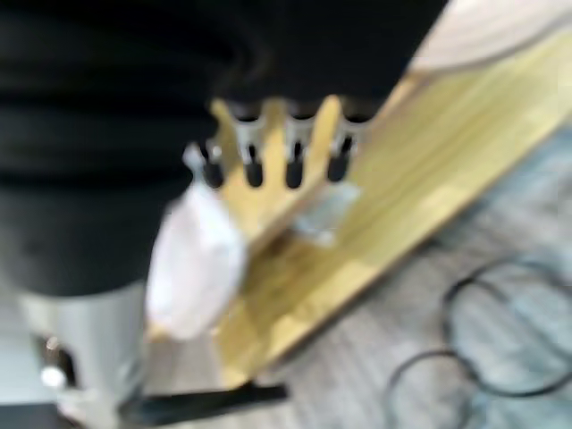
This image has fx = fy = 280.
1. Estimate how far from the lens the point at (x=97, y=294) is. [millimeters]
I'd estimate 102 mm.
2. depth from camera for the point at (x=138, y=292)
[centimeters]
It's 11.5 cm away.
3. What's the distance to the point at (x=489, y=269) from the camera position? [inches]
About 13.5 in.
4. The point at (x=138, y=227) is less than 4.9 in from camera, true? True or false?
True.
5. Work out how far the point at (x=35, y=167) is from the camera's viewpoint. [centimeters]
I'd estimate 6.3 cm.
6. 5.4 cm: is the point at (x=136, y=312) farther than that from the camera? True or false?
True.
